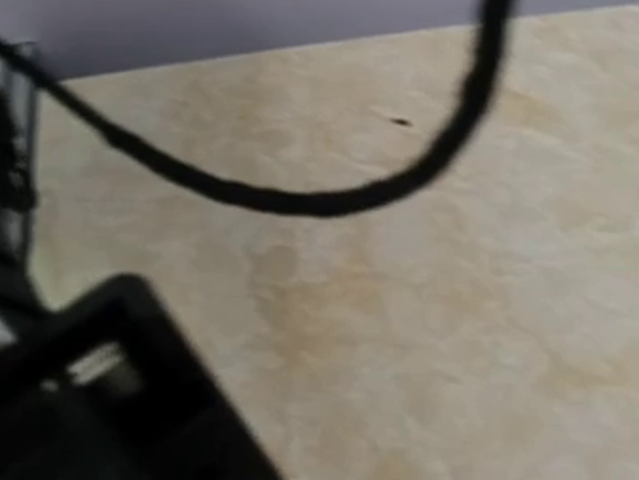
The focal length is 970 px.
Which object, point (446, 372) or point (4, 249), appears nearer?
point (4, 249)

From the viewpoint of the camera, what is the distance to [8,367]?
15.0 cm

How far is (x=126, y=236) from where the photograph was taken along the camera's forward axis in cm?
53.4

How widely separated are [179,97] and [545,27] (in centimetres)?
25.3

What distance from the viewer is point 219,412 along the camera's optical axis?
160mm

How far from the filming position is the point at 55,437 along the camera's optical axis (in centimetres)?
13.6

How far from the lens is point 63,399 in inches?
5.67

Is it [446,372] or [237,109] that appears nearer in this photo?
[446,372]

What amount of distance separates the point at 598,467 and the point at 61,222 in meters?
0.319

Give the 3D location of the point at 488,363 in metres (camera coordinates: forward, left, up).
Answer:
(0.467, -0.082, -0.060)

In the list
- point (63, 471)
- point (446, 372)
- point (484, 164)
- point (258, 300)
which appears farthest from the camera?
point (484, 164)

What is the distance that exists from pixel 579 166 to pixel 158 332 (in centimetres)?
44.1

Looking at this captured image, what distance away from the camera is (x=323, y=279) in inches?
19.99

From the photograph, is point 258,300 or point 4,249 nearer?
point 4,249

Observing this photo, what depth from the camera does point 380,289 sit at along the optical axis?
1.645 ft

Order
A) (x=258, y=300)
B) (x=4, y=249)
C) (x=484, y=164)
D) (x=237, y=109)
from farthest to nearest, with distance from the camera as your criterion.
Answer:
(x=237, y=109), (x=484, y=164), (x=258, y=300), (x=4, y=249)

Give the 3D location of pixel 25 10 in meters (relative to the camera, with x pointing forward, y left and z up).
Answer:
(0.639, 0.202, 0.156)

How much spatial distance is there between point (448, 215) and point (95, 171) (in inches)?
8.27

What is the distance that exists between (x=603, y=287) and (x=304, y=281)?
157 millimetres

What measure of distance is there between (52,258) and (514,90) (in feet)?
0.986

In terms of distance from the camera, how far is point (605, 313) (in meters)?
0.482

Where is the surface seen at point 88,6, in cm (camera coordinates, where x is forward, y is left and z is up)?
(64.6, 16.0, 15.9)

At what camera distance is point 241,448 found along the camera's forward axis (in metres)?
0.168
